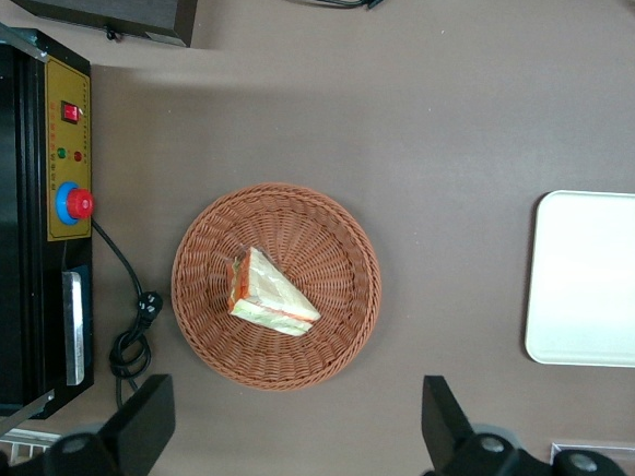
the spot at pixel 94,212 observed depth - 26 inches.
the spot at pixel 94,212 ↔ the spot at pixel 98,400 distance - 12 inches.
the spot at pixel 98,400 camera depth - 26 inches.
